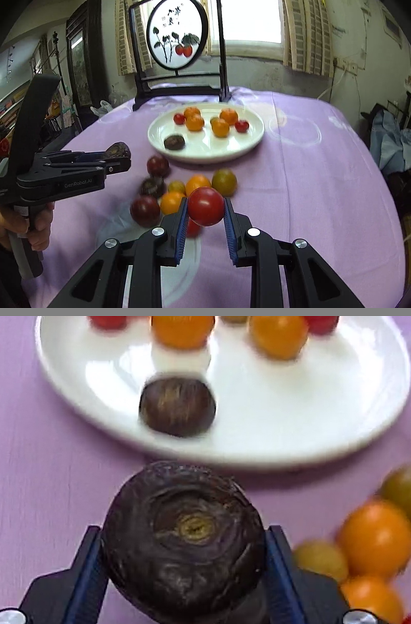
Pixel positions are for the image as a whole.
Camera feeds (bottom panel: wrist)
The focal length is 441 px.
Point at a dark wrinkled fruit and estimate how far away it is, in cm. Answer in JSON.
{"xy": [184, 545], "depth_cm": 10.5}
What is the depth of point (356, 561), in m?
0.187
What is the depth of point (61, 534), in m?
0.208
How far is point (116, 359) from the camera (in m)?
0.292
